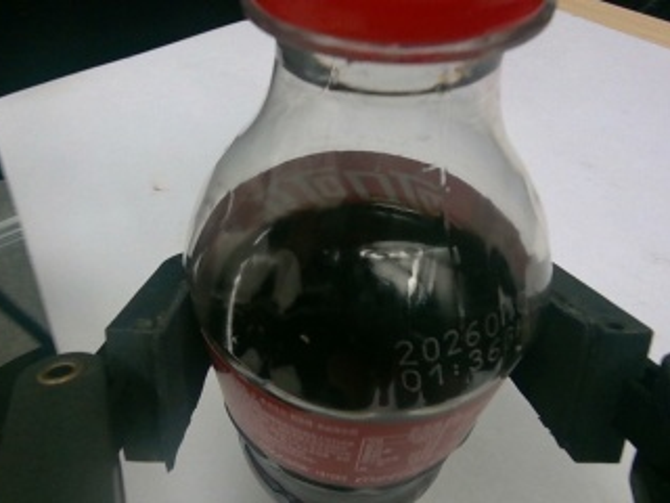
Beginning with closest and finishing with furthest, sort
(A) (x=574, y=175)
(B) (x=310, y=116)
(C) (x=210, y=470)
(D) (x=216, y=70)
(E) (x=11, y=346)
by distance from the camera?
(B) (x=310, y=116) → (C) (x=210, y=470) → (A) (x=574, y=175) → (D) (x=216, y=70) → (E) (x=11, y=346)

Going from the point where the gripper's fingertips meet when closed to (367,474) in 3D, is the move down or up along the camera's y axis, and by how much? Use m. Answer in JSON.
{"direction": "down", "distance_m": 0.033}

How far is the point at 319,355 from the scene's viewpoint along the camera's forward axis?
6.7 centimetres

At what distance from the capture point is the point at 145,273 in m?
0.246

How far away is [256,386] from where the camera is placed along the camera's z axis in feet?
0.234

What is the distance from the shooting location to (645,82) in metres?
0.351

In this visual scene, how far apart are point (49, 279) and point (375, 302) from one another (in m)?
0.243

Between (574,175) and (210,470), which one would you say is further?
(574,175)

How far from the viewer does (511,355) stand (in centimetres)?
7.5

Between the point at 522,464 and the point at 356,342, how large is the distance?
148 millimetres

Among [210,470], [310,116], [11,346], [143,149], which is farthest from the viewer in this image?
[11,346]

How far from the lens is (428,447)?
0.257 feet

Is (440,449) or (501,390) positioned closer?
(440,449)

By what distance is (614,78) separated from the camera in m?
0.358

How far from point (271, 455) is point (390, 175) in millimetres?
58

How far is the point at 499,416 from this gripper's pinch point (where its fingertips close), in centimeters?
11.8

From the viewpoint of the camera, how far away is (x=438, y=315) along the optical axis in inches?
2.61

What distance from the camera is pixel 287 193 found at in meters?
0.065

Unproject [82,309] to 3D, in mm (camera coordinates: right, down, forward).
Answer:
(-132, 30, 231)

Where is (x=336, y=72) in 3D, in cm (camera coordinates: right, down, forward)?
(0.0, -2.1, 5.4)

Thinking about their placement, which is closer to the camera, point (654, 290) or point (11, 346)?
point (654, 290)

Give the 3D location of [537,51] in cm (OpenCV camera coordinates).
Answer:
(17.0, -16.9, 39.1)

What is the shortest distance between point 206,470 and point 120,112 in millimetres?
291

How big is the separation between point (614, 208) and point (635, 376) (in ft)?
0.744

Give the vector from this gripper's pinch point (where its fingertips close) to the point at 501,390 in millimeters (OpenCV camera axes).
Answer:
(68, 53, 84)

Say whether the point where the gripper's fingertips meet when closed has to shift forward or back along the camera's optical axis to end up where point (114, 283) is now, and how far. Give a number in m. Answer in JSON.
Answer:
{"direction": "forward", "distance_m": 0.129}
